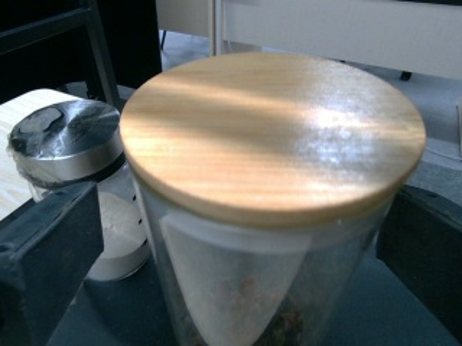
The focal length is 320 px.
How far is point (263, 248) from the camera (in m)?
0.055
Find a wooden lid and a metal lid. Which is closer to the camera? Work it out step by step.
Wooden lid: pixel (273, 139), depth ≈ 6.3 cm
Metal lid: pixel (65, 142), depth ≈ 14.9 cm
Depths: 6.3 < 14.9
Closer: wooden lid
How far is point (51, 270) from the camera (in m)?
0.068
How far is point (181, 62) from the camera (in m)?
2.125
